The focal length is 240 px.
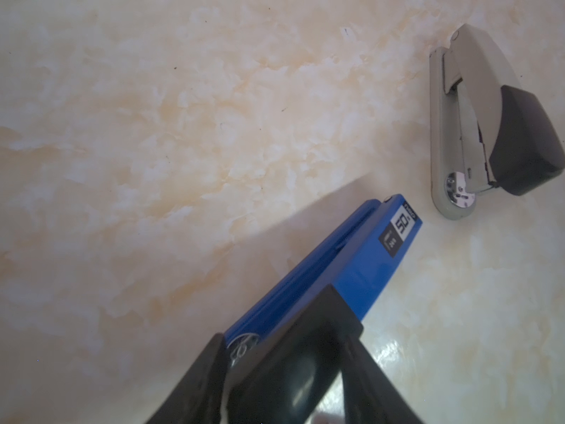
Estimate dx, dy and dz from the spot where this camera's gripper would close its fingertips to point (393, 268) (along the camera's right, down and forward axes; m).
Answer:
(0.060, -0.023, 0.032)

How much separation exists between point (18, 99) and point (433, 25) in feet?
1.135

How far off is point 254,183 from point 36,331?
0.141 m

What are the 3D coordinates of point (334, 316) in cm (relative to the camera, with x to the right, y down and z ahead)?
(2.2, 4.1, 10.0)

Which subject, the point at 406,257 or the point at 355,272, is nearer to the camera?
the point at 355,272

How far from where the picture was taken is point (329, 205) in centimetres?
17.5

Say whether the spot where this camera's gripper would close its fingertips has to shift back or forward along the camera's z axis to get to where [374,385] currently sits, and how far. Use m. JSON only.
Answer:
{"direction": "back", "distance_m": 0.028}

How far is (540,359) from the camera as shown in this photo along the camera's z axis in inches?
7.32

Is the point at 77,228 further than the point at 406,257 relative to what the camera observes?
No

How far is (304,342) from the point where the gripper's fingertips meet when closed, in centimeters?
1.1

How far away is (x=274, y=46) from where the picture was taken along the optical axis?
19.3cm

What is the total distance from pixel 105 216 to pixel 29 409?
0.313 feet

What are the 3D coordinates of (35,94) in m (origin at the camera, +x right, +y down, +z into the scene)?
(-0.155, -0.069, 0.148)

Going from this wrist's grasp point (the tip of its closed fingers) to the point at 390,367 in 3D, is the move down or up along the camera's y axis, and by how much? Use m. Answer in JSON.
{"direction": "down", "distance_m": 0.047}

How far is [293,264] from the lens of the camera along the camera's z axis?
16.0 cm

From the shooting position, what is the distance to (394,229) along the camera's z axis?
0.136 m

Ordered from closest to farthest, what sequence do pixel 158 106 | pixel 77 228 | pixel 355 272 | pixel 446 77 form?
pixel 355 272
pixel 77 228
pixel 158 106
pixel 446 77

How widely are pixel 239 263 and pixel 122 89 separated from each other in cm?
13.5

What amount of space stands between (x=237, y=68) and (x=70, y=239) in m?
0.154

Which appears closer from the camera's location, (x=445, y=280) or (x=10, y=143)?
(x=10, y=143)

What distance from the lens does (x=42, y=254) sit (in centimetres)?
13.3

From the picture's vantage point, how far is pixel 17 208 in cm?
13.4

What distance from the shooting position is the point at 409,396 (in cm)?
15.9

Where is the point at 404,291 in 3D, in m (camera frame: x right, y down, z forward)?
(0.089, 0.054, 0.173)

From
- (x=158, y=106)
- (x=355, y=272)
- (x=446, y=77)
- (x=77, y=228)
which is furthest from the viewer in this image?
(x=446, y=77)

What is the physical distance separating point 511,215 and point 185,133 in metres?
0.278

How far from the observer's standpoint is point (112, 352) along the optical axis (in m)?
0.130
